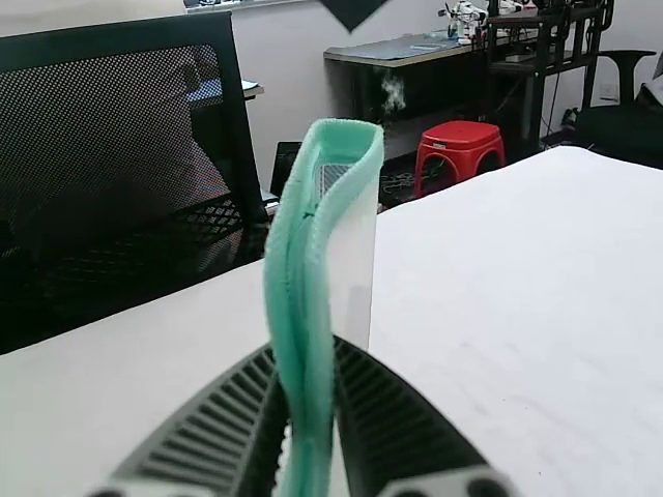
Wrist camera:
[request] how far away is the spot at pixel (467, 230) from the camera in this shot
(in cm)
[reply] From the lens, the spot at pixel (467, 230) is about 51.5 cm away.
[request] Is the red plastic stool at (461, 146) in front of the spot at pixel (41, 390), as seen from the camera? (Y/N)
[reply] N
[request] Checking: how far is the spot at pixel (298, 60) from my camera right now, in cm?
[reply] The spot at pixel (298, 60) sits 218.0 cm from the camera.
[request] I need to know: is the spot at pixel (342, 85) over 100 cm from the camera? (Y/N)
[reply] Y
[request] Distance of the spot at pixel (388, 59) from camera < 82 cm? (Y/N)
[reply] N
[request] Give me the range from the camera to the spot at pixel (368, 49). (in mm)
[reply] The depth of the spot at pixel (368, 49) is 2139 mm.
